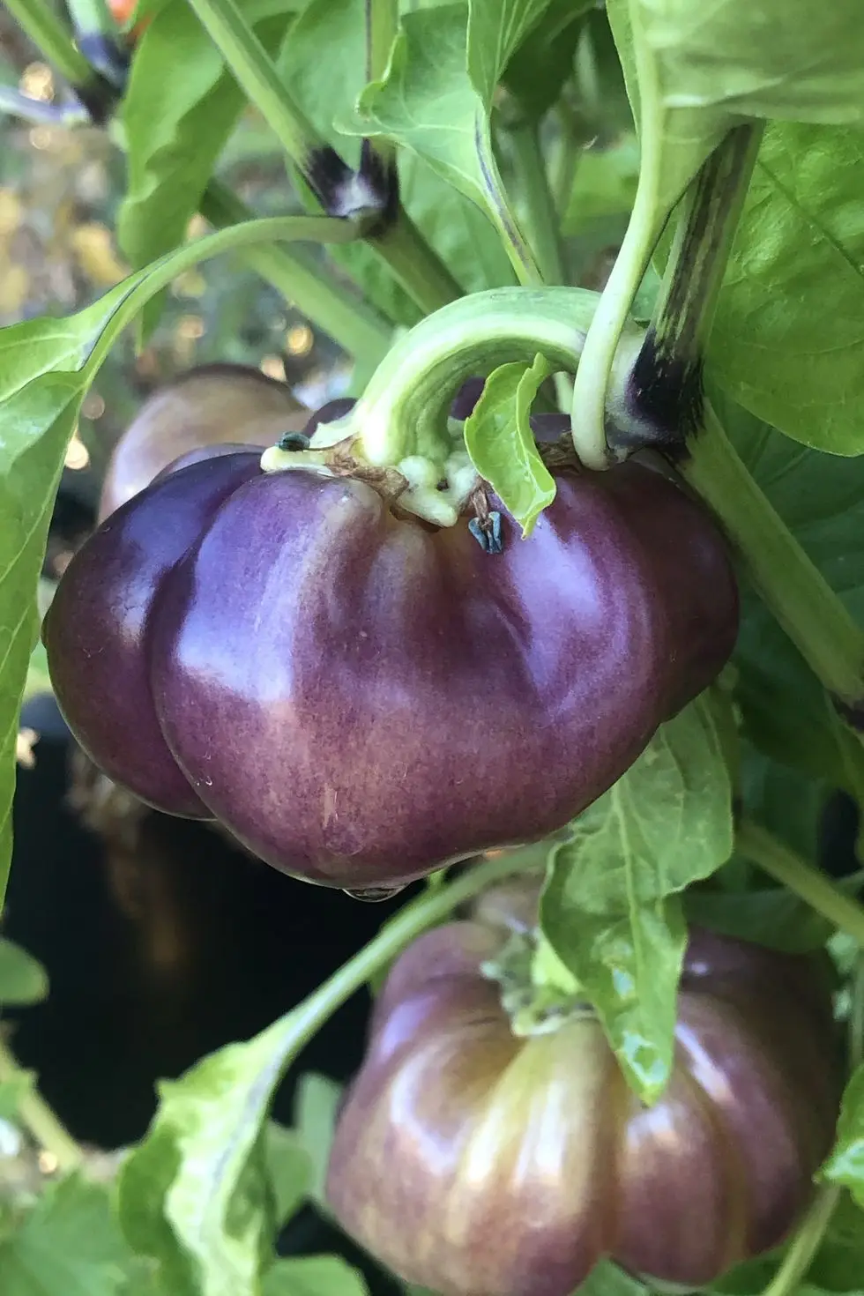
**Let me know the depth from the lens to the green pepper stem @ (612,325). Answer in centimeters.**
17 cm

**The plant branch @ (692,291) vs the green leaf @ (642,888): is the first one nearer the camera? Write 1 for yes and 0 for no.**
1

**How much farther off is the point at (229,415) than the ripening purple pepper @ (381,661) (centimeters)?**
11 cm

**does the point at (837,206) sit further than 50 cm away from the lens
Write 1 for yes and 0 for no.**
0

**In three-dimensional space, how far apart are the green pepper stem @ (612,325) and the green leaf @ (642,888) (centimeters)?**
10 cm

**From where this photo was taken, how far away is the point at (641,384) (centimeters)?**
18 cm

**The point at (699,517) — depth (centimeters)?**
20 cm

